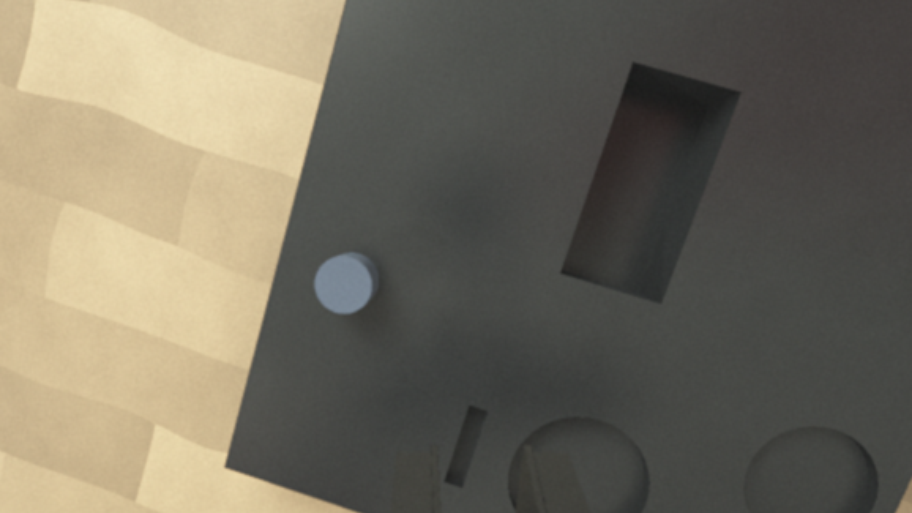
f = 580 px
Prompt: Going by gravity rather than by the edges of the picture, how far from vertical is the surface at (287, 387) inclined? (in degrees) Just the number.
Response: 90

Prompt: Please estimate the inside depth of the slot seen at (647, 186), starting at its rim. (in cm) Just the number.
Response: 1.7

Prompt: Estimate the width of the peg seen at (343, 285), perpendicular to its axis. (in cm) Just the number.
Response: 1.3

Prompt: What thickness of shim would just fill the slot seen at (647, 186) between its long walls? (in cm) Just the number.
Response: 2.3

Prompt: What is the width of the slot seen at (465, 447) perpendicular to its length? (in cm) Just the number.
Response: 0.5

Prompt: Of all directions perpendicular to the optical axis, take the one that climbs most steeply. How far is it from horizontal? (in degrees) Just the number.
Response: 5

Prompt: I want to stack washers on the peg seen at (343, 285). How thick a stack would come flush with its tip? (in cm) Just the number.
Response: 1.0

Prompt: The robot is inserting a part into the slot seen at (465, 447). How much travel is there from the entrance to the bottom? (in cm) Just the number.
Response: 0.4

